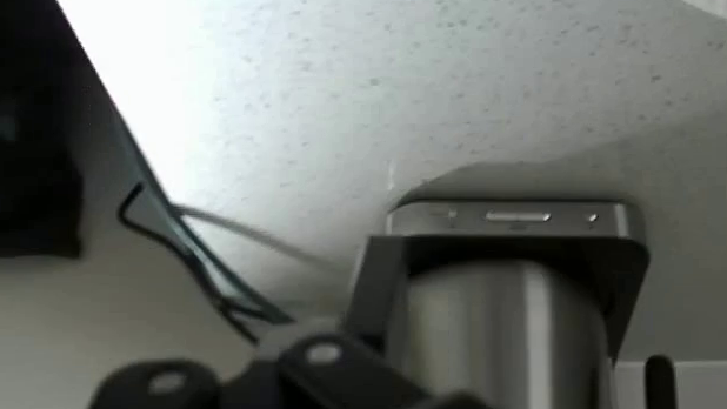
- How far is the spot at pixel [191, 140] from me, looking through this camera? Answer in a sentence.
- It's 520 mm away.
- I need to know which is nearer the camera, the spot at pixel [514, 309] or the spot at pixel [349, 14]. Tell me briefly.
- The spot at pixel [349, 14].
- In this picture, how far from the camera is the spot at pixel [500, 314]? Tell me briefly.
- 520 mm.
